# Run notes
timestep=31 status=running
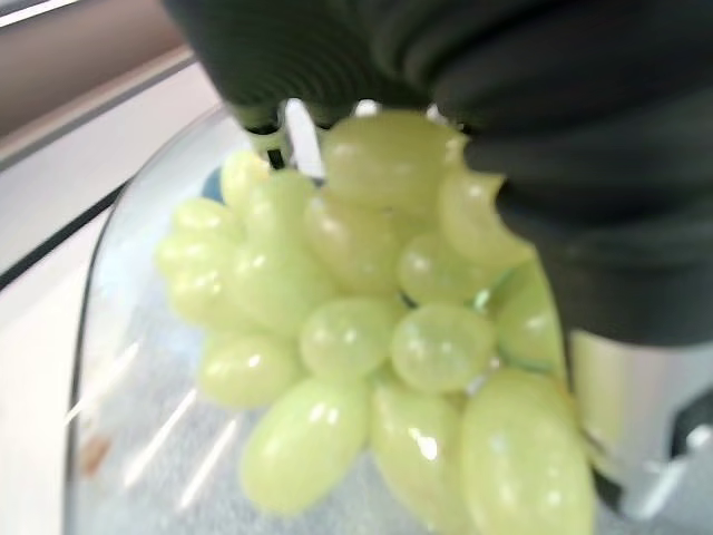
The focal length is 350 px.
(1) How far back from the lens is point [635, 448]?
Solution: 2.8 inches.
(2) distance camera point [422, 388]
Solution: 4.4 inches.
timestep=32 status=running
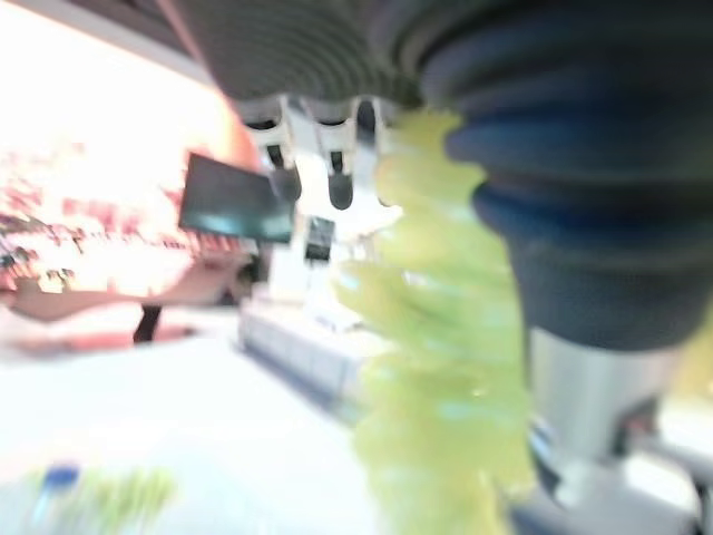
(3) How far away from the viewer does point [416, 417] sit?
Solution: 7.1 inches.
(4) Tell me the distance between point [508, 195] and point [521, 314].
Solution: 2.7 inches.
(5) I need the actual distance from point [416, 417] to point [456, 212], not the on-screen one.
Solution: 4.2 inches.
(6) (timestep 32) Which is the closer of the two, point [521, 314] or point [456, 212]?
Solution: Point [521, 314].
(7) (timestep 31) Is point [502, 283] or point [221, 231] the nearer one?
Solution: Point [502, 283].
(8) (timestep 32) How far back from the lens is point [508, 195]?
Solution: 2.5 inches.
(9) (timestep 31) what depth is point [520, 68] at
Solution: 1.8 inches.
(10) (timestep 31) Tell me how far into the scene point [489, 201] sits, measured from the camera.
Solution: 2.9 inches.
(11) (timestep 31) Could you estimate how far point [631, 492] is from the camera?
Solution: 3.1 inches.
